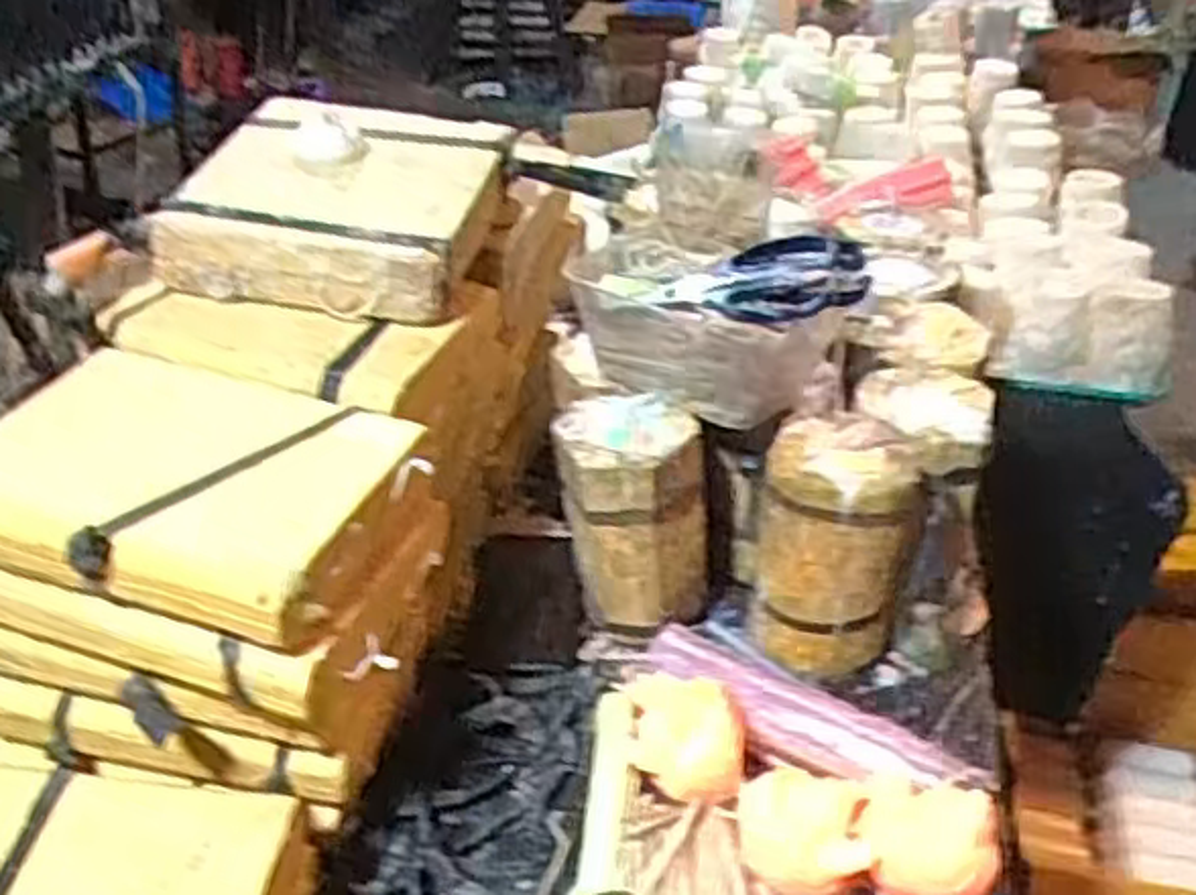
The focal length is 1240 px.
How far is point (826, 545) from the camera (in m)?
0.767
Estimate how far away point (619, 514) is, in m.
0.790
